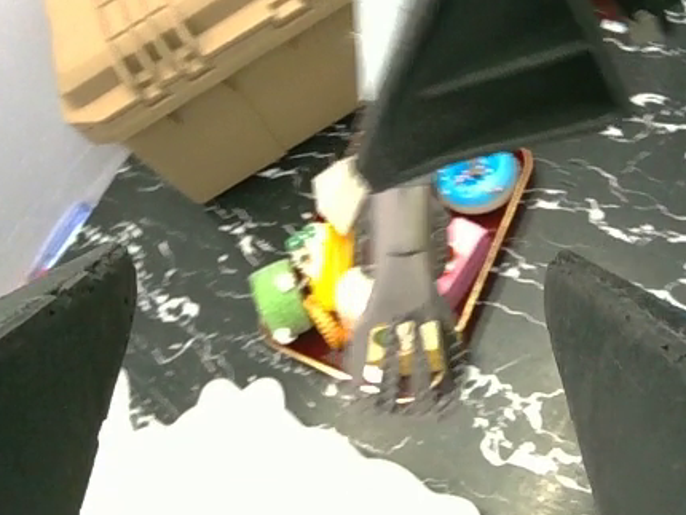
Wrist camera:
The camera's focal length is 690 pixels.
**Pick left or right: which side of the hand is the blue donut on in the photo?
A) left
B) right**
B

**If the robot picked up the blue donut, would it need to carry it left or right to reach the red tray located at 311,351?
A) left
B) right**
A

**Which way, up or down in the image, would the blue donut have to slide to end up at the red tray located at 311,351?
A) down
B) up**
A

